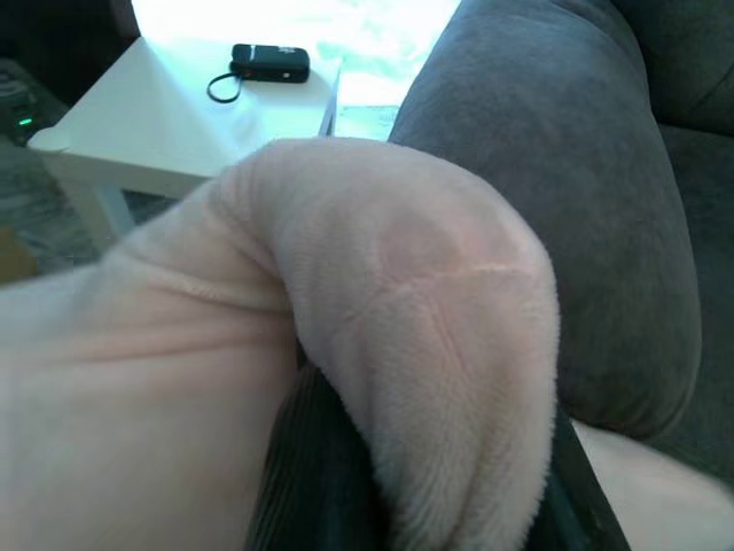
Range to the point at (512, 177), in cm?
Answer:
Its depth is about 27.8 cm.
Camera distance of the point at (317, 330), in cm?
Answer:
It's about 6.5 cm away.
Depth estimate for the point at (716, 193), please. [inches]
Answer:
It's 20.6 in away.
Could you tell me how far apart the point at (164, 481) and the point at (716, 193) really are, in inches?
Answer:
24.8 in
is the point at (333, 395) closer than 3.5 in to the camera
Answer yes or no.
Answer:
Yes
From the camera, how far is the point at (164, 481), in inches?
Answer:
I'd estimate 3.3 in.
